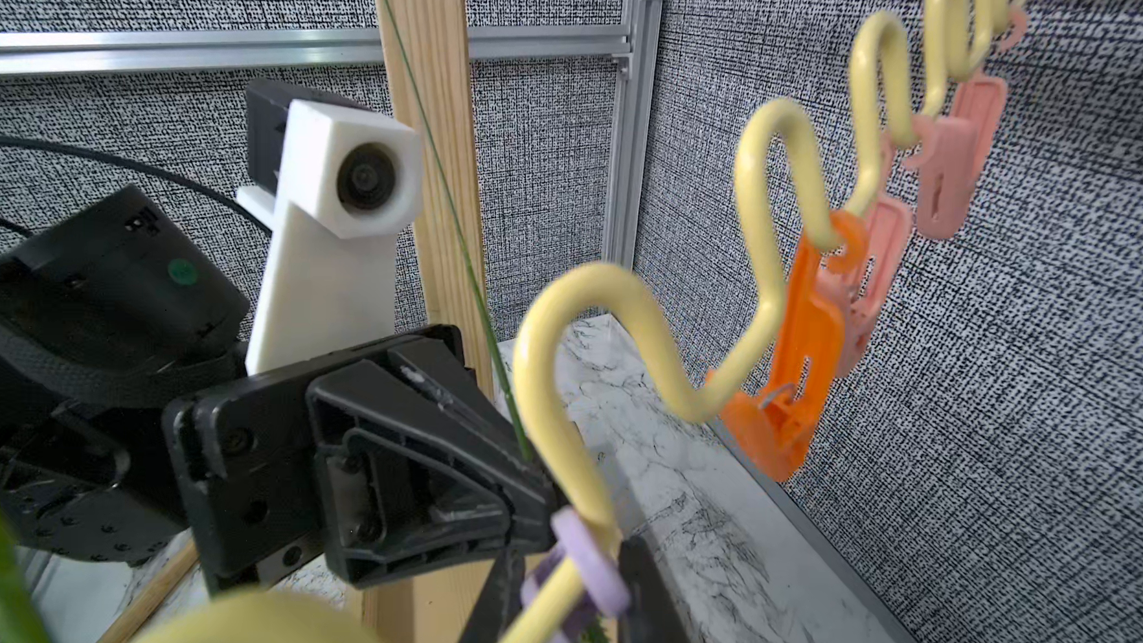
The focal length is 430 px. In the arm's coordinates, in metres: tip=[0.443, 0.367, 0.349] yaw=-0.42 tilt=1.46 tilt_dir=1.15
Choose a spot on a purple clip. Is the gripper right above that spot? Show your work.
Purple clip: at (598, 573)
Where the gripper would land: (568, 573)
Error right in the image ≈ 0.004 m
Error up in the image ≈ -0.015 m
Image right, in the arm's axes = (cos(yaw), sin(yaw)) = (cos(-0.42), sin(-0.42)) = (0.913, -0.408)
Image up, in the arm's axes = (-sin(yaw), cos(yaw)) = (0.408, 0.913)
Move = error right · image right + error up · image up = 0.004 · (0.913, -0.408) + (-0.015) · (0.408, 0.913) = (-0.002, -0.015) m
Target = tip + move = (0.443, 0.367) + (-0.002, -0.015) = (0.441, 0.352) m
Length of the move = √((-0.002)² + (-0.015)²) = 0.015 m
Lined up (within 0.02 m)? 0.015 < 0.02, so yes
